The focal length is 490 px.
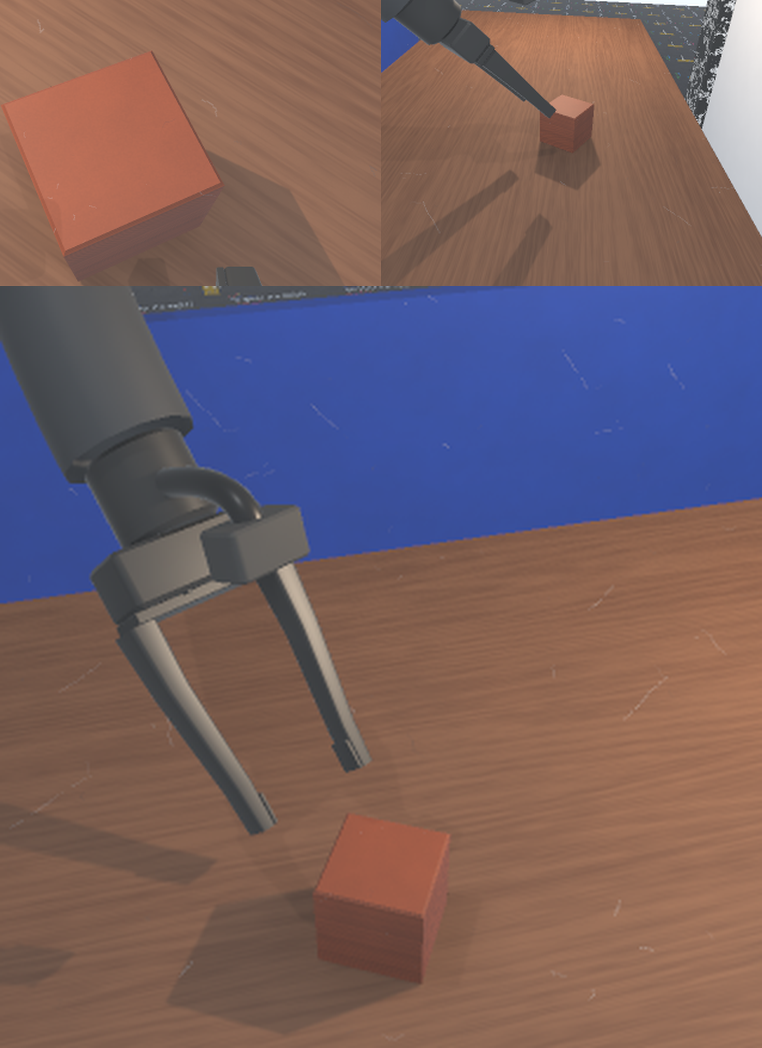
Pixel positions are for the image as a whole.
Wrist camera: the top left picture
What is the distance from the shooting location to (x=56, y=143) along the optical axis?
15.5cm

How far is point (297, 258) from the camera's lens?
0.208 m

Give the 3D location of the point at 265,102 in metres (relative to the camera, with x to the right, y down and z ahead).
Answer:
(0.036, -0.019, 0.237)

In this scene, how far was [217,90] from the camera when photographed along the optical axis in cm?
23.6

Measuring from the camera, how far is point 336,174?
226 mm

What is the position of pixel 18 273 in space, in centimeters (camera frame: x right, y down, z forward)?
(-6.9, 5.2, 18.9)

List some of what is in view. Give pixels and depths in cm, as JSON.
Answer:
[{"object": "block", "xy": [114, 162], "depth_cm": 15.5}]

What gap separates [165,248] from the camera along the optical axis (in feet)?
0.661

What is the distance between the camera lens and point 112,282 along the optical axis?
19.3 centimetres

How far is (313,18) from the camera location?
0.857ft

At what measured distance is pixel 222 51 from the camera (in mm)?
246
